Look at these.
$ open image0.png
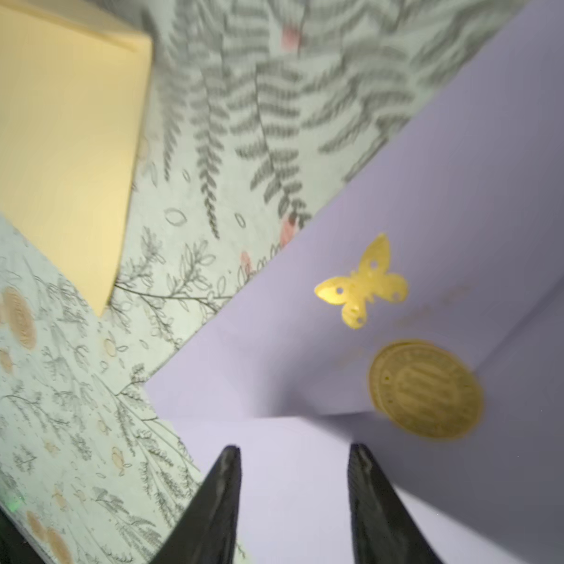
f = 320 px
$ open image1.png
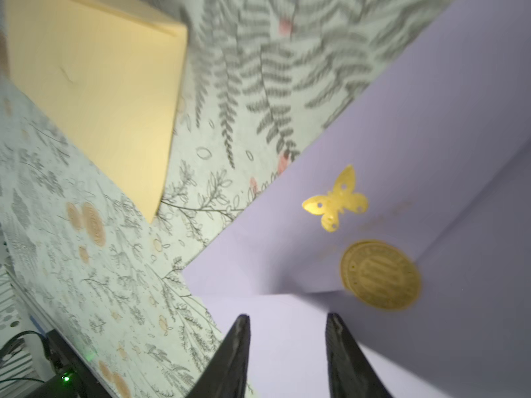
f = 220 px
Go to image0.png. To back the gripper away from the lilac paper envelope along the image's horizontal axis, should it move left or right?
left
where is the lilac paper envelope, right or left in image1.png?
right
